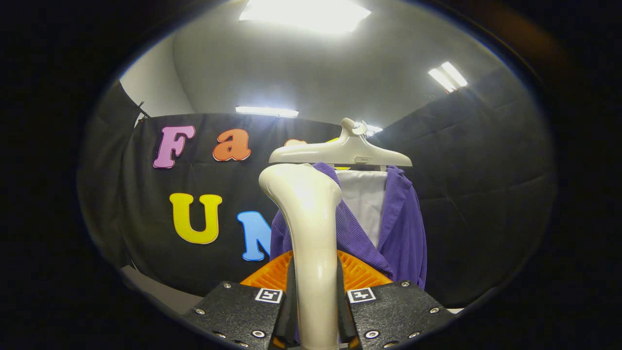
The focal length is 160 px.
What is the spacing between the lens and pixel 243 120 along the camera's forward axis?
2.936 ft

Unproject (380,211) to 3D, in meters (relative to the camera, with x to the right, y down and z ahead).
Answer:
(0.137, 0.073, 0.309)

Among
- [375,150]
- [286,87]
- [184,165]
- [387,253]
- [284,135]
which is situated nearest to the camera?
[387,253]

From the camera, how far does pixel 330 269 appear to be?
100mm

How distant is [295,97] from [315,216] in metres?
2.841

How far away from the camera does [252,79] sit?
174.6 centimetres

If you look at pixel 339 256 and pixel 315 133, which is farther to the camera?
pixel 315 133

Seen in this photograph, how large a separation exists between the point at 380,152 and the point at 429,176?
1.760ft

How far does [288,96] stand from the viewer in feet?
7.585

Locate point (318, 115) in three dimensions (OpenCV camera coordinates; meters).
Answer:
(0.064, -1.539, 2.998)

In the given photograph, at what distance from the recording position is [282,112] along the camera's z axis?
9.045 ft

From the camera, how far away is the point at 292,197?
0.127m

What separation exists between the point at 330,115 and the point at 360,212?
314.4 cm

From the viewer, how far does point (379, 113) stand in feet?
9.375

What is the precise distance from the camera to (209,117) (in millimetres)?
787

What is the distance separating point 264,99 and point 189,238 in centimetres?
264.1

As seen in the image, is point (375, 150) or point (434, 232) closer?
point (375, 150)

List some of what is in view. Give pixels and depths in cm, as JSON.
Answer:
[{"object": "steamer", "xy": [311, 233], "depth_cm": 11.4}]
